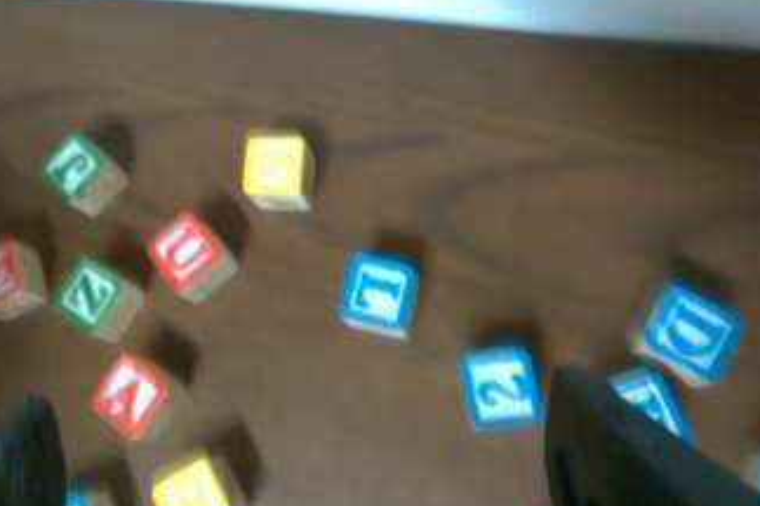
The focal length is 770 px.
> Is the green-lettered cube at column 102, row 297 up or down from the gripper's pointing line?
down
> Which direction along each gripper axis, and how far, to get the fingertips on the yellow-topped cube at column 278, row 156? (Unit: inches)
left: 0.1 in; down: 3.4 in; forward: 11.1 in
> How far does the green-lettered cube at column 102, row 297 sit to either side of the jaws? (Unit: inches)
left: 3.6 in
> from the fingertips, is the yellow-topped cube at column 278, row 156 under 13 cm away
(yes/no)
no
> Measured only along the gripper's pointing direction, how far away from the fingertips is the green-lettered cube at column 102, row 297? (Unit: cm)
25.0 cm
